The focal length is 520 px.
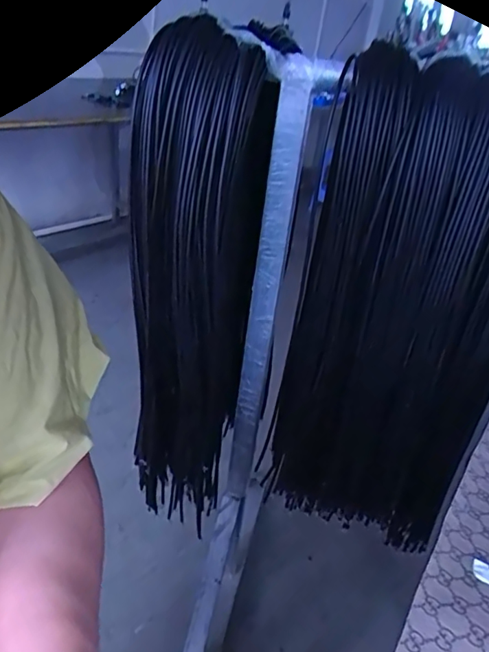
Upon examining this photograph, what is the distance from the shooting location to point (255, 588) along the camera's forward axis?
107.8 cm

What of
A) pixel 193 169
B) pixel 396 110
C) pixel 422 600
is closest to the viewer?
pixel 422 600

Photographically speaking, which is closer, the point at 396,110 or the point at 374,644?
the point at 396,110

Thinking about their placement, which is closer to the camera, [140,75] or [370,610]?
[140,75]

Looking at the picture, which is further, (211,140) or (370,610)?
(370,610)

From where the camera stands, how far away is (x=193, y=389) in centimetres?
73.0

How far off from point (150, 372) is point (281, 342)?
0.20 m

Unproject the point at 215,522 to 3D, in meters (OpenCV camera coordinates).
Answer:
(-0.052, 0.348, 0.916)

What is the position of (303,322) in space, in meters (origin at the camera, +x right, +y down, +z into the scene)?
(0.082, -0.005, 0.722)

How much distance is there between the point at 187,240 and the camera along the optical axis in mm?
625

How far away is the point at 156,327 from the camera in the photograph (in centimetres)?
69.1

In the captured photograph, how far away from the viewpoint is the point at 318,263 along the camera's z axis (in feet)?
2.17

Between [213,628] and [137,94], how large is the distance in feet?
3.05

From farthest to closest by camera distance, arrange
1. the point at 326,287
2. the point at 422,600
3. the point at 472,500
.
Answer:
the point at 326,287, the point at 472,500, the point at 422,600

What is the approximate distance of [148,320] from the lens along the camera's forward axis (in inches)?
27.29

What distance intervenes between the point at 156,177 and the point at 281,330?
0.28 m

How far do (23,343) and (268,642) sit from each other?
39.80 inches

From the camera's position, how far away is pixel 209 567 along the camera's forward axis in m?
0.93

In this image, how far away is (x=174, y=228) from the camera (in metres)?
0.63

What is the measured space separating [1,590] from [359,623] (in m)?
0.98

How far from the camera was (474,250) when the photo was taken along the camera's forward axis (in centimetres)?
56.5

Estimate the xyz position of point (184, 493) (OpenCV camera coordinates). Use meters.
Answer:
(-0.102, 0.286, 0.883)

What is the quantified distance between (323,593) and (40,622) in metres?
0.98
